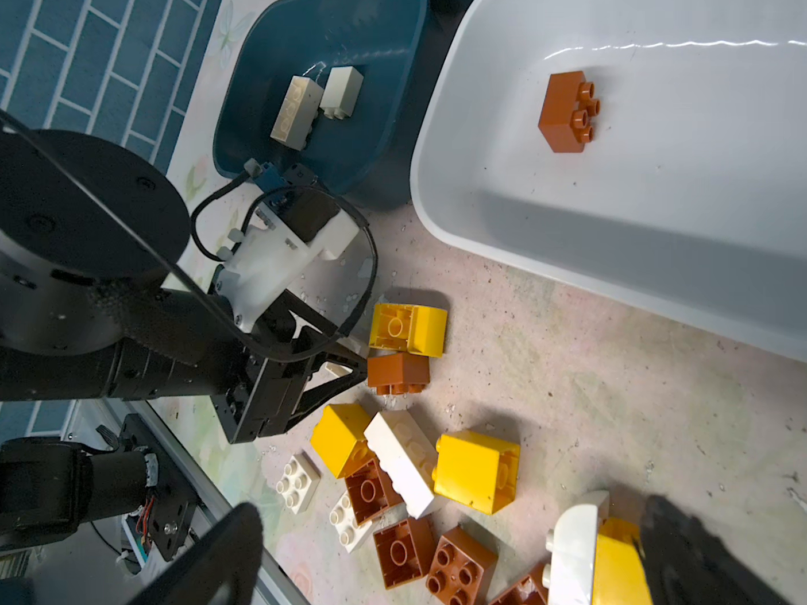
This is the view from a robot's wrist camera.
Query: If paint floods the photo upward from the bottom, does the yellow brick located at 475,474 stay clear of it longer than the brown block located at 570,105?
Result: no
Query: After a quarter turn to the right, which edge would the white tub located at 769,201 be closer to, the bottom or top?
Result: bottom
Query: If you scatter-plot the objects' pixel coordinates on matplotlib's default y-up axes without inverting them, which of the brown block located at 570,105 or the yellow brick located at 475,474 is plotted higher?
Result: the yellow brick
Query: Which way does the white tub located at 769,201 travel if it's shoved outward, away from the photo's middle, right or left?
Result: right
